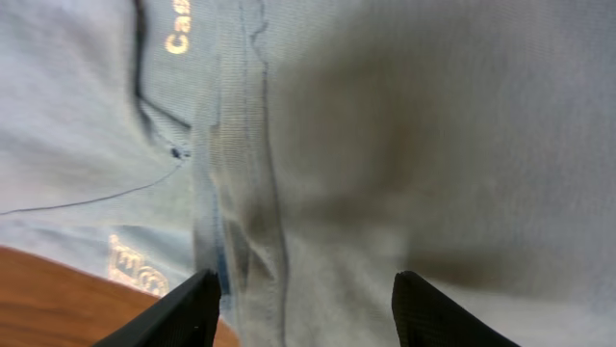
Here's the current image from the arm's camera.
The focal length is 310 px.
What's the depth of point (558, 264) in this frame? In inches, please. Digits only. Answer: 4
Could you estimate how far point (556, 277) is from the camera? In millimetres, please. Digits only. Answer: 115
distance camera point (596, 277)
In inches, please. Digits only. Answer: 4
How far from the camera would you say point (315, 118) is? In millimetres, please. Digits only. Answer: 116
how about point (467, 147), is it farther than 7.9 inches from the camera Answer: No
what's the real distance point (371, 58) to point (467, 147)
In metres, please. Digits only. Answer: 0.05
